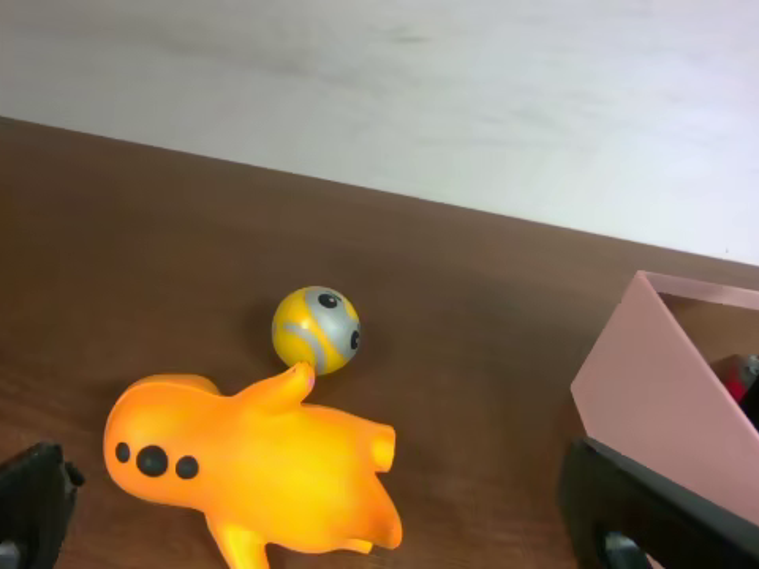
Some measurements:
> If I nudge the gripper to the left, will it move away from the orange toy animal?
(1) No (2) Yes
1
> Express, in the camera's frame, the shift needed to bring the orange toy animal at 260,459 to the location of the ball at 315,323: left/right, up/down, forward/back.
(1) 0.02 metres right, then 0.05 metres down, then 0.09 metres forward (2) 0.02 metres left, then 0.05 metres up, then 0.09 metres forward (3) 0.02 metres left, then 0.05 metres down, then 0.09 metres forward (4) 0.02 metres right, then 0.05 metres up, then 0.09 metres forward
4
